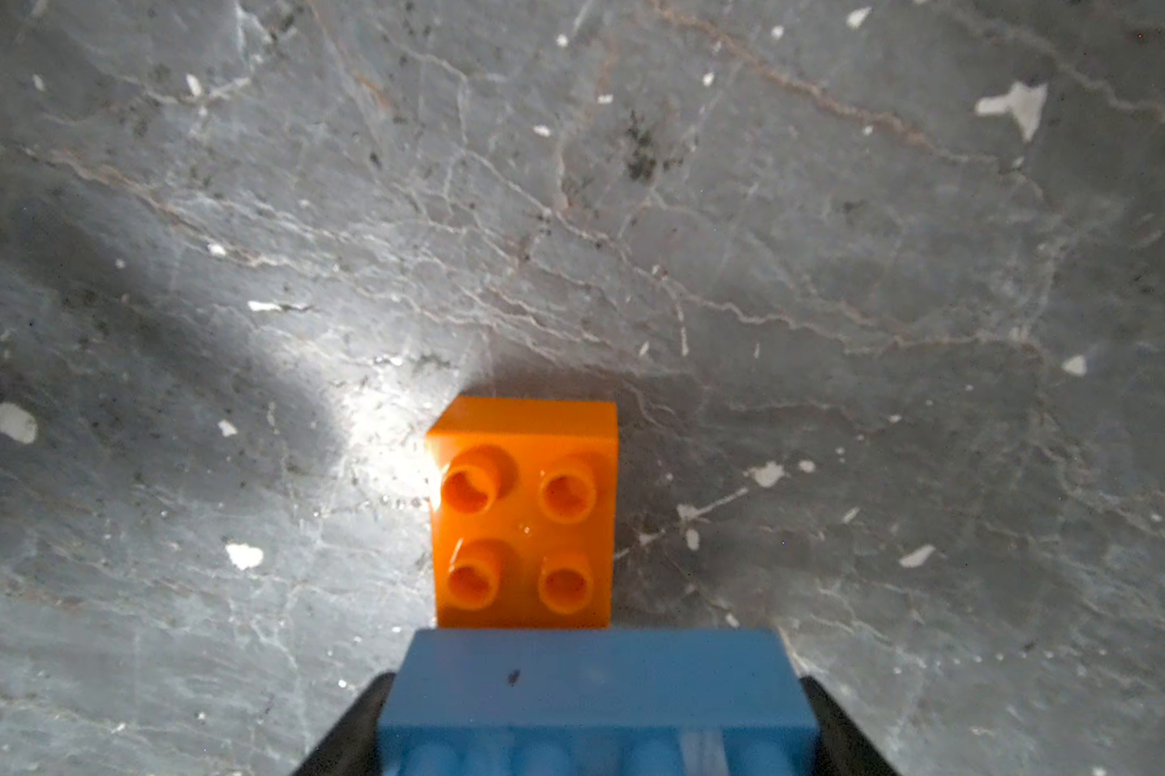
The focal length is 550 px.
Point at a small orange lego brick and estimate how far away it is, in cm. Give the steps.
Pixel: (525, 458)
Endpoints: (432, 512), (614, 512)
Span in the image = 614 - 432 = 182 px
True span ≈ 3.0 cm
Depth = focal length * true span / span in the image = 550 * 3.0 / 182 = 9.1 cm
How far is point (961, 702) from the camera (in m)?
0.124
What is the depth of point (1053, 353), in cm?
10.2
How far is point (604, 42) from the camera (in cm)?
8.9
